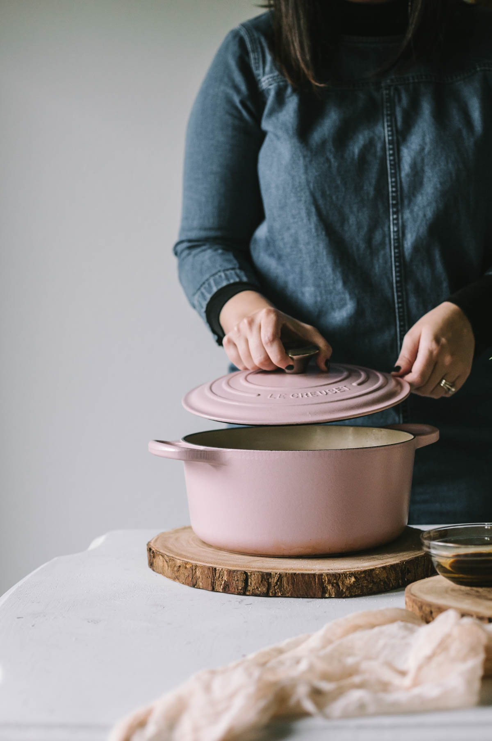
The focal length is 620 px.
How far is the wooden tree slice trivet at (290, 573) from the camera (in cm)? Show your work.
Edge pixels: (148, 562), (433, 564)
Physical size ≈ 30.9 cm
Size in the image = √((433 − 148)² + (564 − 562)²) = 285 px
Depth = focal length × physical size / size in the image = 620 × 30.9 / 285 = 67.2 cm
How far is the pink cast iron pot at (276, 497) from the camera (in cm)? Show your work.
Edge pixels: (148, 444), (438, 438)
Physical size ≈ 32.3 cm
Size in the image = √((438 − 148)² + (444 − 438)²) = 290 px
Depth = focal length × physical size / size in the image = 620 × 32.3 / 290 = 69.1 cm
